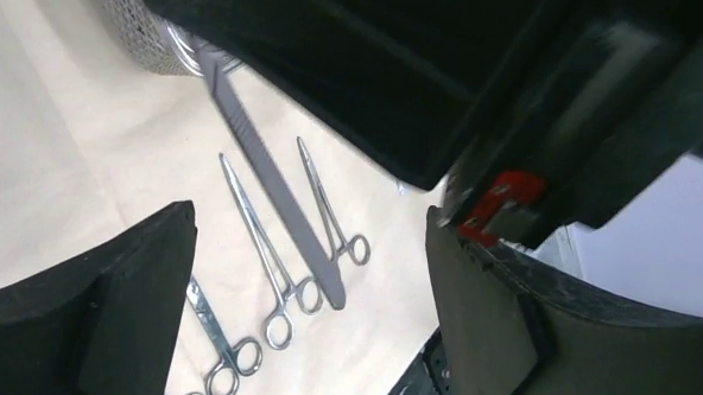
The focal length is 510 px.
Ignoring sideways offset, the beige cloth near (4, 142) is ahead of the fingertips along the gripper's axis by 3.8 in.
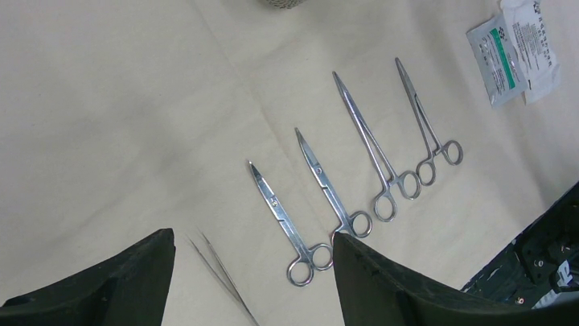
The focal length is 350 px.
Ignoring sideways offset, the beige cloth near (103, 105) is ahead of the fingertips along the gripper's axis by 5.7 in.
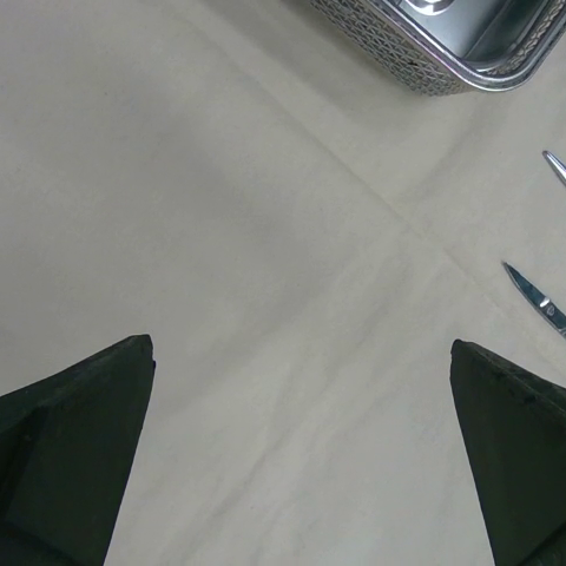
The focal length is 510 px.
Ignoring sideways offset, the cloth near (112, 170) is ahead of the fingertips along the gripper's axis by 5.1 in.
